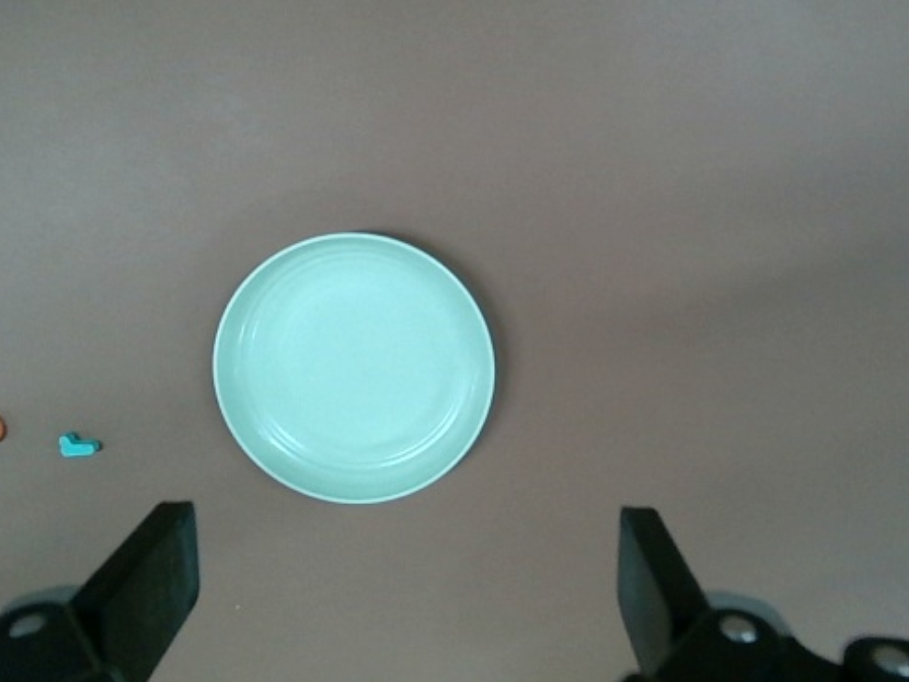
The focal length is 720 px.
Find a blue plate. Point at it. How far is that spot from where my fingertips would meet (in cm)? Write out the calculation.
Where the fingertips would meet: at (414, 522), depth ≈ 16.4 cm
Blue plate: at (352, 350), depth ≈ 52.6 cm
Ahead = object depth - fingertip depth = 52.6 - 16.4 = 36.2 cm
Right of the fingertips ≈ -6.9 cm
Down from the fingertips ≈ 0.5 cm
Total distance = √(ahead² + right² + down²) = √(36.2² + (-6.9)² + 0.5²) = 36.9 cm
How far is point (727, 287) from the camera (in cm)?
52.2
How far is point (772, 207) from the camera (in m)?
0.513
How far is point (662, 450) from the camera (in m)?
0.541
